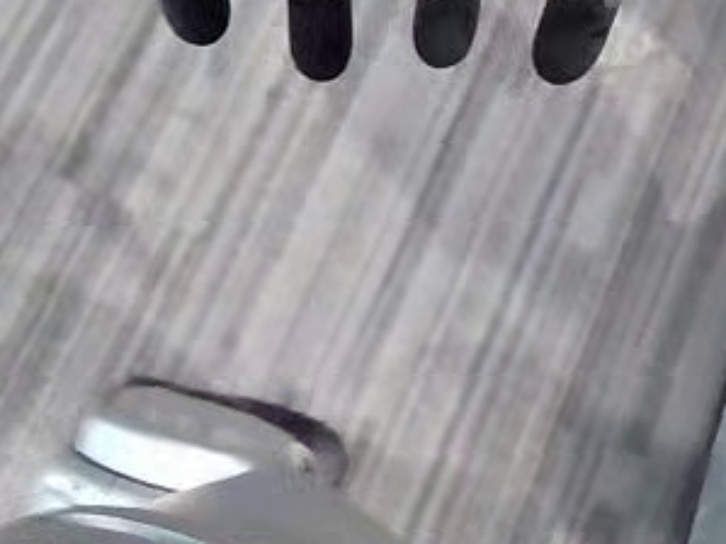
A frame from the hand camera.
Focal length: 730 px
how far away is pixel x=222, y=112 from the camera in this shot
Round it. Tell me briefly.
64 centimeters from the camera.

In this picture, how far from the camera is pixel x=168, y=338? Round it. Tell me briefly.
57 centimeters from the camera.

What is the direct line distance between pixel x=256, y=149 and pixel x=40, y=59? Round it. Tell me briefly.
Roughly 19 centimeters in a straight line.

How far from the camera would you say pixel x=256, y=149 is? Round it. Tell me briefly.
Approximately 64 centimeters.

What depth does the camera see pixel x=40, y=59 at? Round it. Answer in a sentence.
It's roughly 61 centimeters from the lens.

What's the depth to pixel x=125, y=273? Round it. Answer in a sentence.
The camera is 58 centimeters from pixel x=125, y=273.

